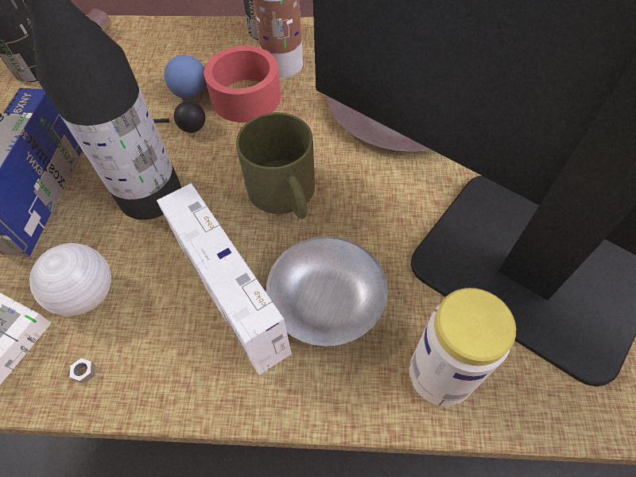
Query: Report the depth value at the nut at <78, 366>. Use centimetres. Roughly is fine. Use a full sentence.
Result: Measured from the camera, the nut at <78, 366> is 45 cm away.
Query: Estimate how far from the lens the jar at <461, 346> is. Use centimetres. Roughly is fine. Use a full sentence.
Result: In camera coordinates, the jar at <461, 346> has a depth of 33 cm.
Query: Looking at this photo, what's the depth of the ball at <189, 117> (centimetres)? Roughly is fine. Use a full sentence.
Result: Along the camera's viewing axis, the ball at <189, 117> is 59 cm out.
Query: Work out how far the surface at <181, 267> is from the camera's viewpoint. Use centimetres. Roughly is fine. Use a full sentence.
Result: The range from the camera to the surface at <181, 267> is 52 cm.
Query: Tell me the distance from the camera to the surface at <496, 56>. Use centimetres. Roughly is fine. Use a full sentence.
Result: The image puts the surface at <496, 56> at a depth of 36 cm.
